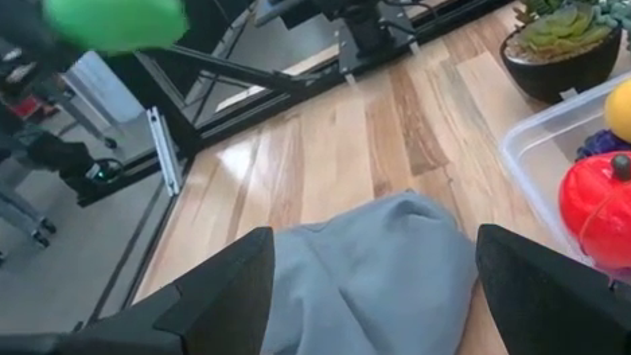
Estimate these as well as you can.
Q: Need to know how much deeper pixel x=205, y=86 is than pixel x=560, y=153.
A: 338.7 centimetres
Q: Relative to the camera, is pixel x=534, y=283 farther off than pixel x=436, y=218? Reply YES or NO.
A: NO
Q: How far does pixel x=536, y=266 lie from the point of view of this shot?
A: 7.9 centimetres
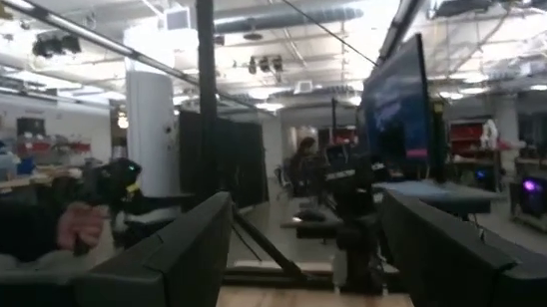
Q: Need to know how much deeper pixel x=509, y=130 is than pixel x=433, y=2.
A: 144.3 centimetres
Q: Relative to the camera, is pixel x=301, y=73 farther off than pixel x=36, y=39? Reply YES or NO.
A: YES
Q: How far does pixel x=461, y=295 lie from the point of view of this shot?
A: 6.8 centimetres
